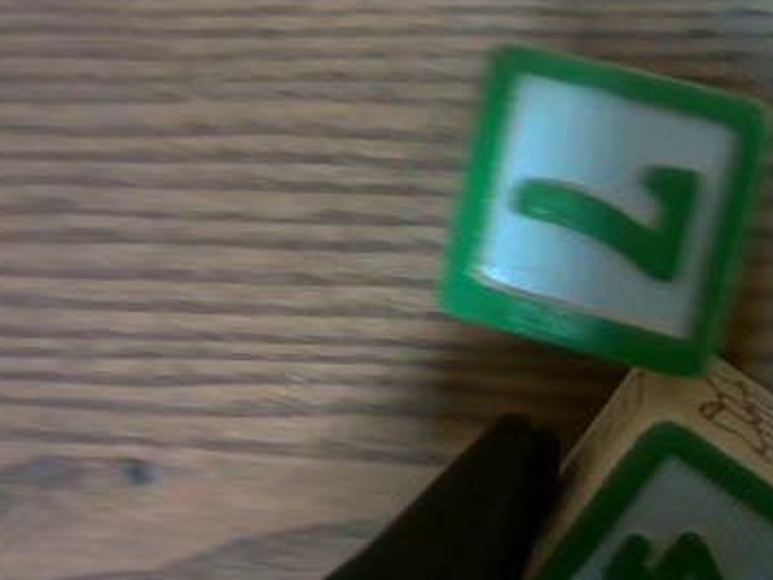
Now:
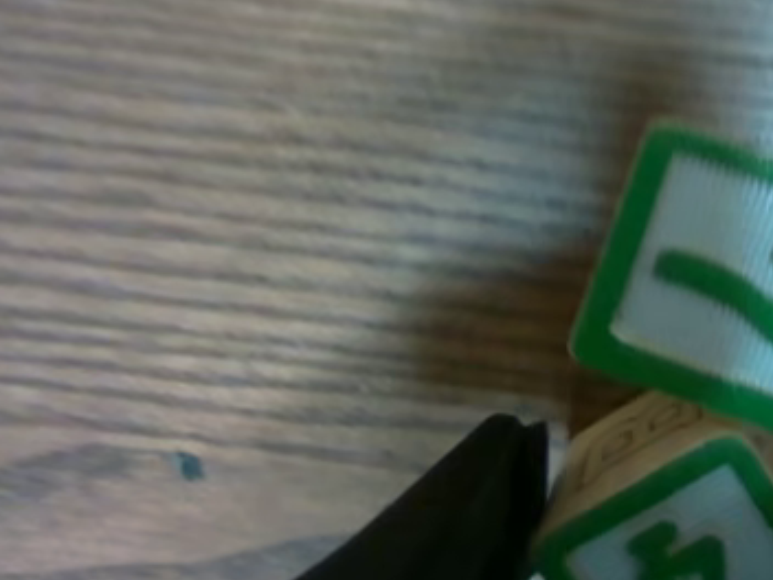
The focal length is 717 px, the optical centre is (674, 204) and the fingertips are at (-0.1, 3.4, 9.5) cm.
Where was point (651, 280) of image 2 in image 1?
[510, 214]
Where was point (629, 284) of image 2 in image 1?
[488, 220]
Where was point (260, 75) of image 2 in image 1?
[160, 68]
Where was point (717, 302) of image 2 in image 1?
[583, 233]
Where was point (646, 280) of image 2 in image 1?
[506, 214]
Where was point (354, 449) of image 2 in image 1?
[292, 440]
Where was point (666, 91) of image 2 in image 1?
[564, 35]
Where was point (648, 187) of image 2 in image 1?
[497, 115]
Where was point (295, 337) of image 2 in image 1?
[223, 331]
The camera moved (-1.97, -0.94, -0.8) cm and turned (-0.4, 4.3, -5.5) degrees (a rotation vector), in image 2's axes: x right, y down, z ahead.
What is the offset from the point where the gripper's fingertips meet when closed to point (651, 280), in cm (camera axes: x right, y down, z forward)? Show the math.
Match in image 1: (510, 214)
Lens distortion: small
Without the rotation = (510, 214) rotated by (0.4, -4.3, 5.5) degrees = (452, 190)
Shift in x = 452 - 651 = -199 px
Pixels from centre = 452 - 674 = -222 px
Depth = (focal length × move right - pixels from centre × move ahead) / shift = (717 × (-1.97) - (-222) × (-0.8)) / (-199) = (-1412.49 - 177.6) / (-199) = -1590.09 / (-199) = 8.0 cm
Right of the camera = (x - centre x) × depth / focal length = (651 - 674) × 8.0 / 717 = -0.3 cm
Down from the camera = (y - centre y) × depth / focal length = (280 - 204) × 8.0 / 717 = 0.8 cm
Offset = (right, down, depth) - fingertips = (-0.3, 0.8, 8.0) - (-0.1, 3.4, 9.5) = (-0.2, -2.6, -1.5) cm
Would closing now pinch that exact spot? no
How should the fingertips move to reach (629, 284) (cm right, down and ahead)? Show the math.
Match in image 1: (488, 220)
Lens distortion: small
Without the rotation = (488, 220) rotated by (0.4, -4.3, 5.5) degrees = (429, 194)
Shift in x = 429 - 629 = -200 px
Pixels from centre = 429 - 674 = -245 px
Depth = (focal length × move right - pixels from centre × move ahead) / shift = (717 × (-1.97) - (-245) × (-0.8)) / (-200) = (-1412.49 - 196) / (-200) = -1608.49 / (-200) = 8.0 cm
Right of the camera = (x - centre x) × depth / focal length = (629 - 674) × 8.0 / 717 = -0.5 cm
Down from the camera = (y - centre y) × depth / focal length = (284 - 204) × 8.0 / 717 = 0.9 cm
Offset = (right, down, depth) - fingertips = (-0.5, 0.9, 8.0) - (-0.1, 3.4, 9.5) = (-0.4, -2.5, -1.5) cm
Would closing now pinch that exact spot? no
